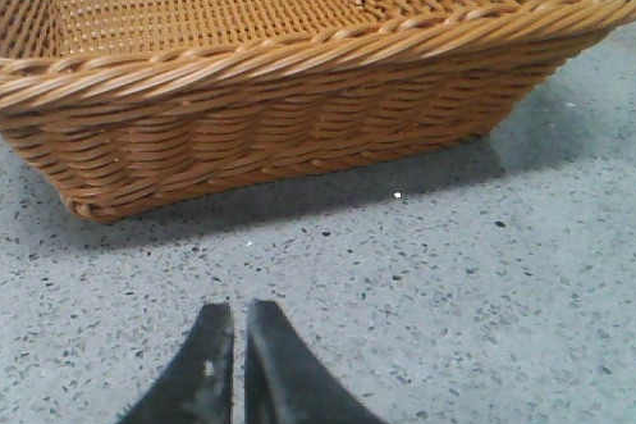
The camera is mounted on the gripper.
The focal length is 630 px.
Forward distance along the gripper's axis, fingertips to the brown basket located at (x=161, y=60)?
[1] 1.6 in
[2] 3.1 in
2
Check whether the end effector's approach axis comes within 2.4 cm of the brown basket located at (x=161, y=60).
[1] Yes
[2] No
2
